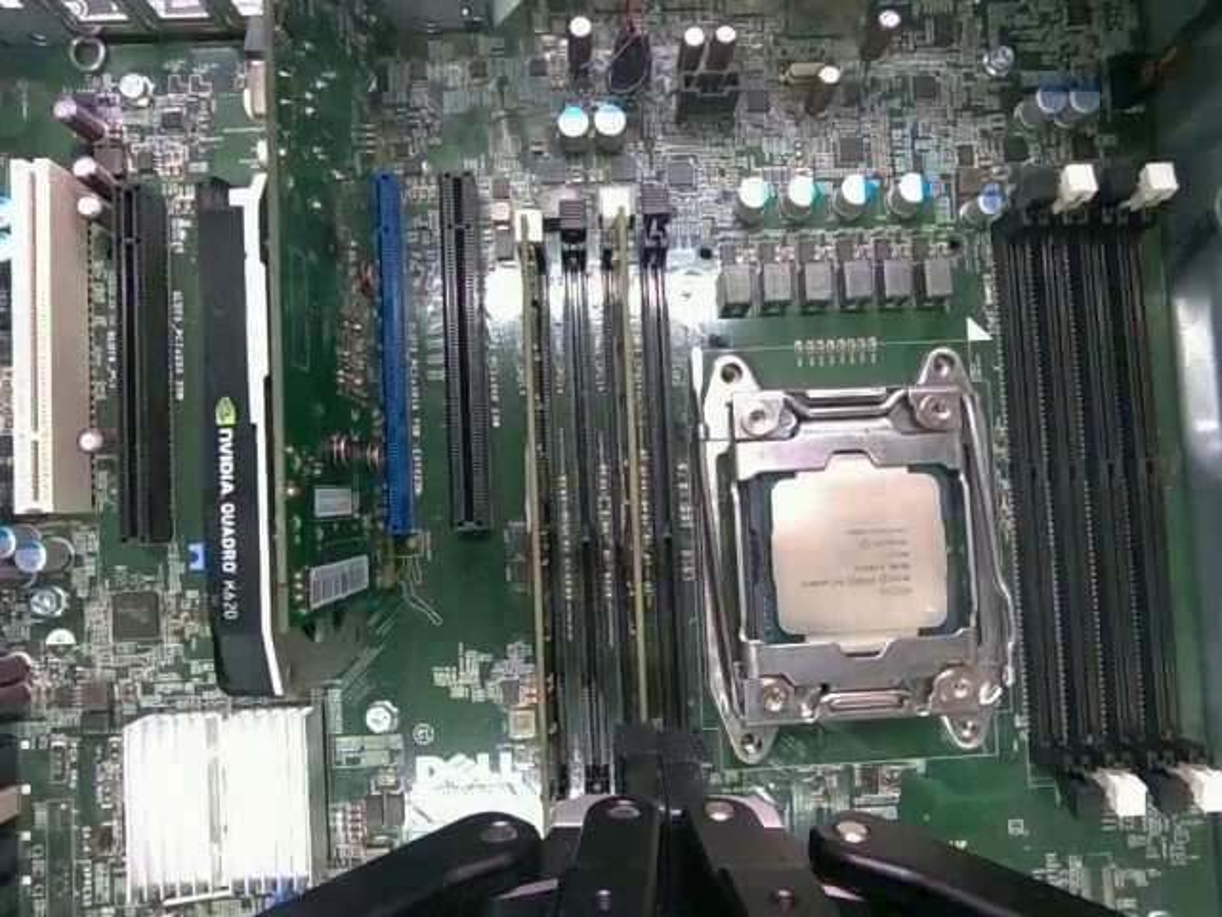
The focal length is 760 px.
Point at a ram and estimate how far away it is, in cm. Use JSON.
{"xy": [629, 497], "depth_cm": 19.3}
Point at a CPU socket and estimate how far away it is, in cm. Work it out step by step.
Position in the image: (858, 553)
Edge pixels: (700, 557), (997, 539)
Size in the image = sqrt((997 - 700)**2 + (557 - 539)**2) = 298 px
Real size ~ 7.6 cm
Distance = focal length * real size / size in the image = 760 * 7.6 / 298 = 19.4 cm
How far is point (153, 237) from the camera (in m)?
0.192
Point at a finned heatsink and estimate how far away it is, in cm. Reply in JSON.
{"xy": [210, 803], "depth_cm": 17.8}
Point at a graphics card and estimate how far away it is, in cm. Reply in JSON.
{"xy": [239, 421], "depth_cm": 12.4}
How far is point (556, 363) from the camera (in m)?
0.195
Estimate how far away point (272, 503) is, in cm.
12.4
